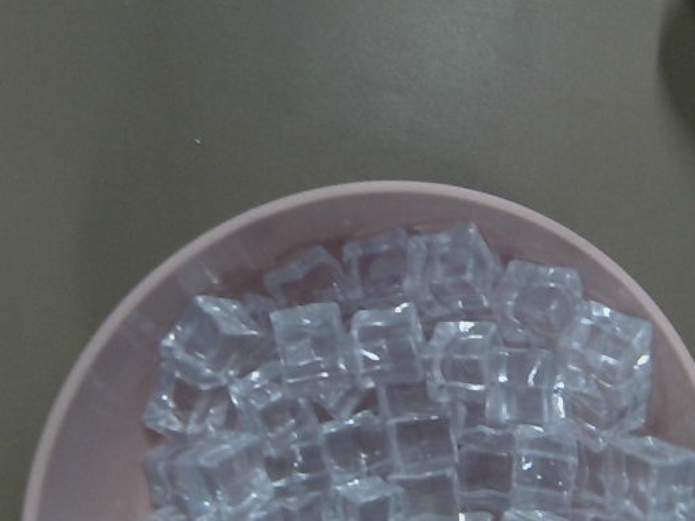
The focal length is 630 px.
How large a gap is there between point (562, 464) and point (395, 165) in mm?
144

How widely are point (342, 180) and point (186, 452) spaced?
0.132 m

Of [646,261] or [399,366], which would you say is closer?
[399,366]

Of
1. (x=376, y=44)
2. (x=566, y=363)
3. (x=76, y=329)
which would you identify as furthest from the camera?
(x=376, y=44)

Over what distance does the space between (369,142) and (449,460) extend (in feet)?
0.467

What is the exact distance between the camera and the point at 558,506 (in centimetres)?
21.2

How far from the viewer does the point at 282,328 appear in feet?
0.691

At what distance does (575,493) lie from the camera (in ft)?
0.690

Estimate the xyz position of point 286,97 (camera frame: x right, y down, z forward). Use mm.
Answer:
(-27, -72, 284)

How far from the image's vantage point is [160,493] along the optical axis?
8.52 inches

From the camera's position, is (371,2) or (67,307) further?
(371,2)

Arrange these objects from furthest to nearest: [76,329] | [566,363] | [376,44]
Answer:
[376,44] → [76,329] → [566,363]

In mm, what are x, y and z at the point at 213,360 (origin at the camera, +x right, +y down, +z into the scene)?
(-44, 33, 211)

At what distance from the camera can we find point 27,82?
0.913ft

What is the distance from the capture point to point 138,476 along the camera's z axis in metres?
0.216

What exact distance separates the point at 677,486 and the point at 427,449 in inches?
3.23

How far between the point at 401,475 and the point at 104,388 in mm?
103

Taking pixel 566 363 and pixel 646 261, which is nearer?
pixel 566 363

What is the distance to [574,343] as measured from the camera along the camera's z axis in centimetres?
20.2

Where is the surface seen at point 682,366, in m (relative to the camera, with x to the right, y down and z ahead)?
(0.108, 0.034, 0.196)

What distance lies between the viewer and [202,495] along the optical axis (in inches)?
8.22

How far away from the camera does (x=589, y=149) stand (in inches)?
11.44

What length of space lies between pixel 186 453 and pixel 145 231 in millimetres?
105
